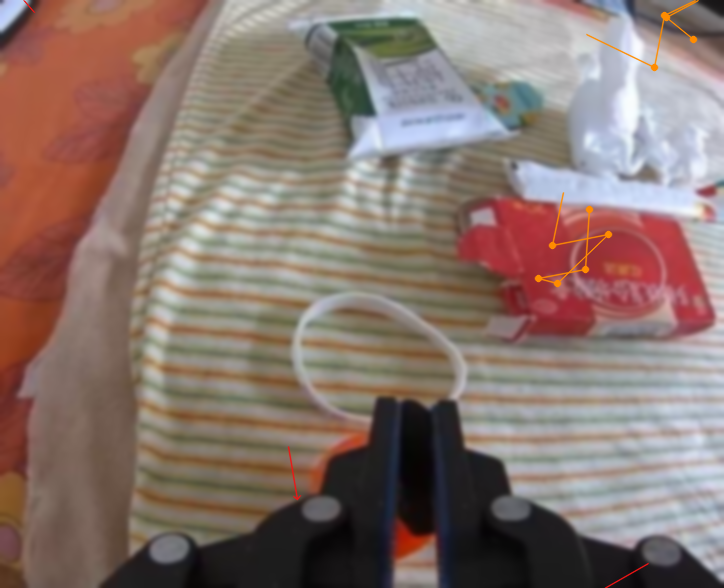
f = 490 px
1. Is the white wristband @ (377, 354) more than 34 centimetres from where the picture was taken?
No.
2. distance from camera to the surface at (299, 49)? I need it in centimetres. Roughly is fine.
31 centimetres.
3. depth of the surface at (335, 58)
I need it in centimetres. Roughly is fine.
28 centimetres.
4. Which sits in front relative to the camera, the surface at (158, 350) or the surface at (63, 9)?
The surface at (158, 350).
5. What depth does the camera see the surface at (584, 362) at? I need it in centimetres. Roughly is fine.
22 centimetres.
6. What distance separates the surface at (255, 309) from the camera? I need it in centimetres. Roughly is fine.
21 centimetres.
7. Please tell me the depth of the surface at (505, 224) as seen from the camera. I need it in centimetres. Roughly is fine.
23 centimetres.
